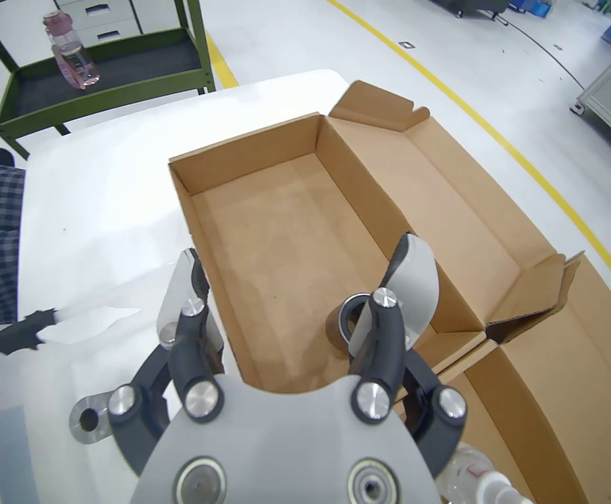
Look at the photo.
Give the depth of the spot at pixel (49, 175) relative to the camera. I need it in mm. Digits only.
330
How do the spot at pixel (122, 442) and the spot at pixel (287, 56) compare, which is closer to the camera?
spot at pixel (122, 442)
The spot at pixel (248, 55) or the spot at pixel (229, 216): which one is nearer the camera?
spot at pixel (229, 216)
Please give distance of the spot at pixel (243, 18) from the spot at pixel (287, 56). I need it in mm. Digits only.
695
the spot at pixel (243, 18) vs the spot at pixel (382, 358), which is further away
spot at pixel (243, 18)
